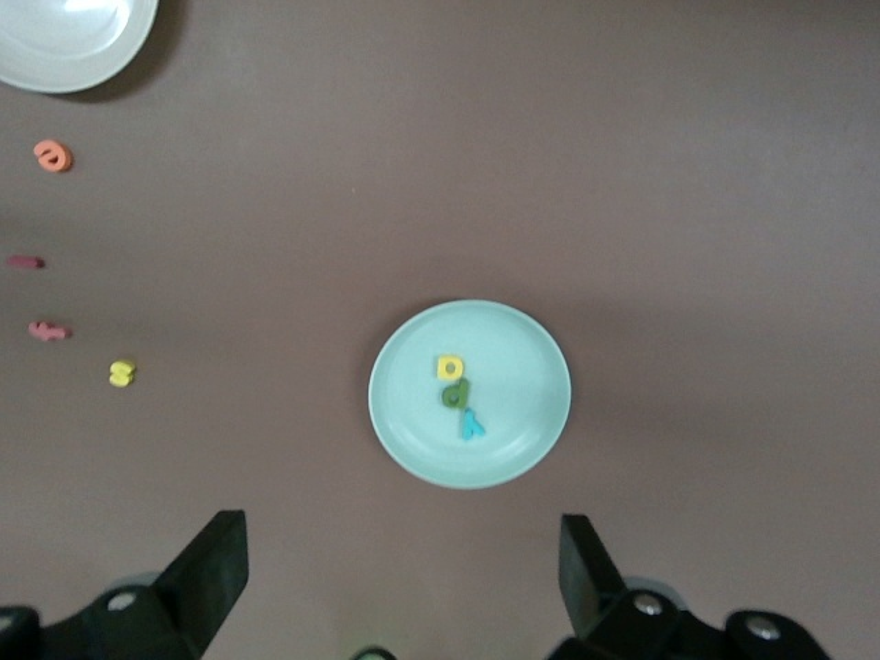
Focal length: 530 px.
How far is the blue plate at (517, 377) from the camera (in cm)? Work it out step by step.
Actual size: about 19.7 cm
Opposite edges: (369, 393), (569, 393)
Apparent size = 569 - 369 = 200 px
Distance from the camera = focal length * actual size / apparent size = 530 * 19.7 / 200 = 52.2 cm
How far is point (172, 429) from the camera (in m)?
0.555
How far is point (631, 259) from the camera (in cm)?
51.0
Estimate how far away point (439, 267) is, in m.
0.509
